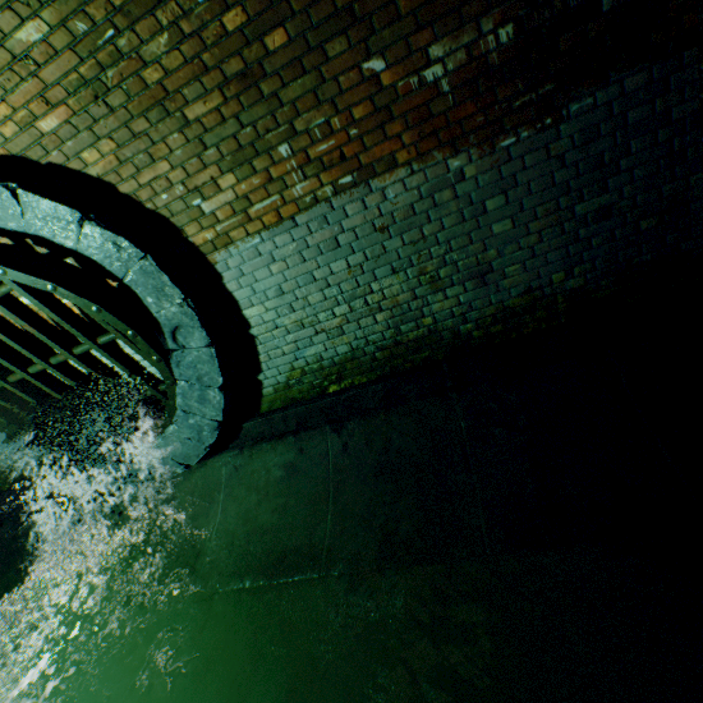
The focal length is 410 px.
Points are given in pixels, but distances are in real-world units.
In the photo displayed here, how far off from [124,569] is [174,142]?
13.1 feet

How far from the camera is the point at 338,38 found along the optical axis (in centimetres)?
240

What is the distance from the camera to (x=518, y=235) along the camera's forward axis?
301cm

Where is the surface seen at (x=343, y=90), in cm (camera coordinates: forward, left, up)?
(257, 5, 167)

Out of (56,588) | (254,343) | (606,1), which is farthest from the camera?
(56,588)

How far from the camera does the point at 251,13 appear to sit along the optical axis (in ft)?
7.55

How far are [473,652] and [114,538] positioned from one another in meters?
3.93

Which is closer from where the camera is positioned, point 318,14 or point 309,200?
point 318,14

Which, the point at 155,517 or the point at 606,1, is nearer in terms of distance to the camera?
the point at 606,1

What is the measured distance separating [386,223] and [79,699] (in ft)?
14.7

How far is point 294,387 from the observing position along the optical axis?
406 centimetres

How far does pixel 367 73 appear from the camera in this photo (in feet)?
8.23

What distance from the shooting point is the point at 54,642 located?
3958 mm

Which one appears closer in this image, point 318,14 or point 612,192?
point 318,14

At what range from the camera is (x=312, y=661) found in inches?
110

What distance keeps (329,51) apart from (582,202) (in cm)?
195

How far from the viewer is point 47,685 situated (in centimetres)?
358

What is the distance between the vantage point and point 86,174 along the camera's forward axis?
118 inches

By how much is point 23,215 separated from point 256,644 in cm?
356

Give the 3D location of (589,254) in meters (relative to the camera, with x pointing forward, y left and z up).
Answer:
(3.03, -1.78, 0.73)

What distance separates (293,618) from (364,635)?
62 cm

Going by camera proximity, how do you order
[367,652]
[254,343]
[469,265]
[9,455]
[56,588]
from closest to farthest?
[367,652]
[469,265]
[254,343]
[56,588]
[9,455]

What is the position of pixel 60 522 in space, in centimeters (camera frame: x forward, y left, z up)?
(507, 356, -208)
